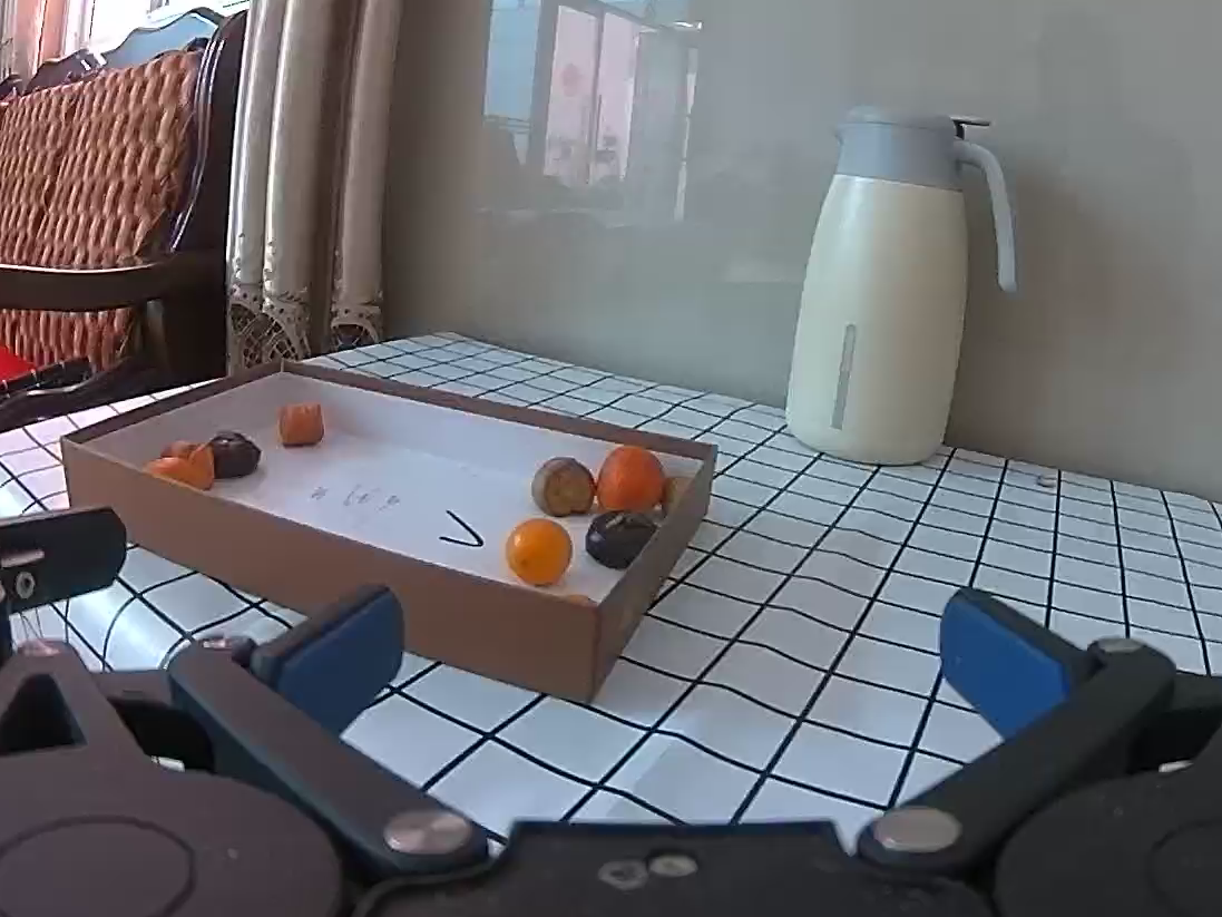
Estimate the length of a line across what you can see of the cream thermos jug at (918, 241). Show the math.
True span ≈ 27.7 cm
Edges: (868, 462), (947, 117)
Span in pixels = √((947 − 868)² + (462 − 117)²) = 354 px
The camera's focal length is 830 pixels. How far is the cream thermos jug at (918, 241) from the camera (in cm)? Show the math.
Distance = focal length × true span ÷ span in pixels = 830 × 27.7 ÷ 354 = 64.9 cm
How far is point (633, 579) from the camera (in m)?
0.349
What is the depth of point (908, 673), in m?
0.364
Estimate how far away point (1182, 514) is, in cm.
58.6
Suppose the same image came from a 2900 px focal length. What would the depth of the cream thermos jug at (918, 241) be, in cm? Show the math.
Distance = focal length × true span ÷ span in pixels = 2900 × 27.7 ÷ 354 = 226.9 cm
